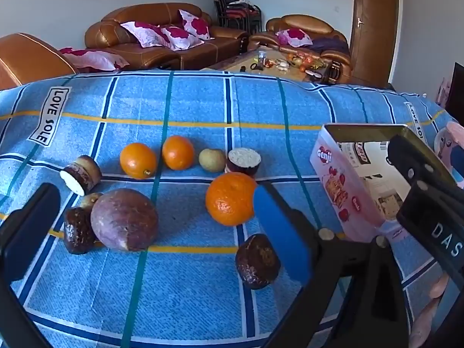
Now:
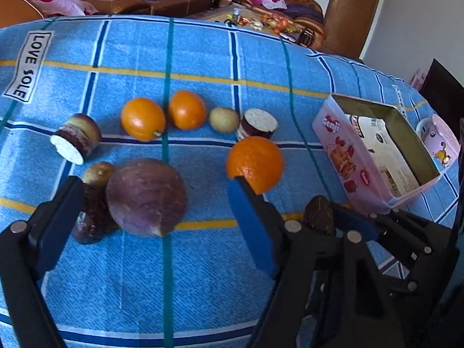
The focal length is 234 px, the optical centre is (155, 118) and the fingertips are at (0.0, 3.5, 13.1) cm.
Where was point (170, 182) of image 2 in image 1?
[137, 207]
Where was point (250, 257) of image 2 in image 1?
[217, 281]
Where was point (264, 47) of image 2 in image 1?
[258, 89]
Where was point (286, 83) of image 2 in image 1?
[281, 121]
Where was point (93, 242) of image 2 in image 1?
[80, 253]
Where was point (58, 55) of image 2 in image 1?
[74, 108]
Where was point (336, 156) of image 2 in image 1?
[330, 187]
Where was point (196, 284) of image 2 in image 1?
[161, 297]
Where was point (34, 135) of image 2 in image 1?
[49, 172]
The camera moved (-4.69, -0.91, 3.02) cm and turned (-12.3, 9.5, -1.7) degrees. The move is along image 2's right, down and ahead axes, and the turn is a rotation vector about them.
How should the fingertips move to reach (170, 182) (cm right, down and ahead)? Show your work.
Match in image 1: (137, 207)
Lens distortion: small
With the camera's turn undone = (137, 207) rotated by (12.3, -9.5, 1.7) degrees = (97, 153)
Shift in x = 97 - 170 = -73 px
Pixels from centre = 97 - 155 = -58 px
Depth = (focal length * move right - pixels from centre * move ahead) / shift = (234 * (-4.69) - (-58) * 3.02) / (-73) = (-1097.46 - (-175.16)) / (-73) = -922.3 / (-73) = 12.6 cm
Right of the camera = (x - centre x) * depth / focal length = (170 - 155) * 12.6 / 234 = 0.8 cm
Down from the camera = (y - centre y) * depth / focal length = (182 - 118) * 12.6 / 234 = 3.4 cm
From the fingertips = (right, down, depth) - fingertips = (0.8, 3.4, 12.6) - (0.0, 3.5, 13.1) = (0.8, -0.1, -0.5) cm
Would closing now pinch that exact spot? yes
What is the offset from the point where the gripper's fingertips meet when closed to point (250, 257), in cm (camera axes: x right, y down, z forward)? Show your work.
Match in image 1: (217, 281)
Lens distortion: too large to triangulate
Estimated depth ~ 12.8 cm
Right of the camera ~ 6.4 cm
Down from the camera ~ 9.4 cm
From the fingertips = (right, down, depth) - fingertips = (6.4, 9.4, 12.8) - (0.0, 3.5, 13.1) = (6.4, 5.9, -0.3) cm
Would closing now pinch that exact spot? no
